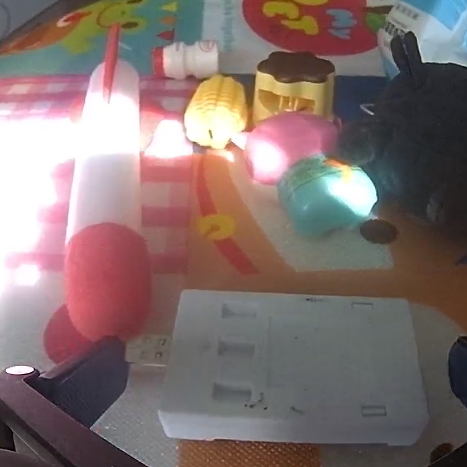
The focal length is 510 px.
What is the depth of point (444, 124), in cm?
18.6
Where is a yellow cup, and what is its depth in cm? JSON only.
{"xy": [290, 87], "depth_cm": 24.6}
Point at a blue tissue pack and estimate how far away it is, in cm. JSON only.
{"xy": [453, 10], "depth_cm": 24.9}
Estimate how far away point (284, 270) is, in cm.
19.7
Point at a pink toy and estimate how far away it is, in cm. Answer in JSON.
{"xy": [290, 145], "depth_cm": 21.1}
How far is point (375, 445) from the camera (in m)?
0.141
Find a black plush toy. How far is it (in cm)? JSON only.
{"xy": [458, 149], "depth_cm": 18.3}
